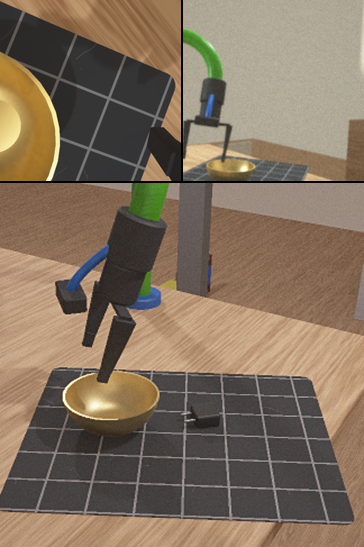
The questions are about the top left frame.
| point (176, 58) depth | 18.5 cm |
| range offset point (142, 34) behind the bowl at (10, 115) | 2.6 cm |
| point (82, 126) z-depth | 16.7 cm |
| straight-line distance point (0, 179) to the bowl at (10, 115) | 6.0 cm |
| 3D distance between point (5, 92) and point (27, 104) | 2.5 cm |
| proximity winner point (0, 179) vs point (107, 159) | point (0, 179) |
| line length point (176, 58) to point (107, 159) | 14.1 cm |
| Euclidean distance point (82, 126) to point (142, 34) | 12.4 cm |
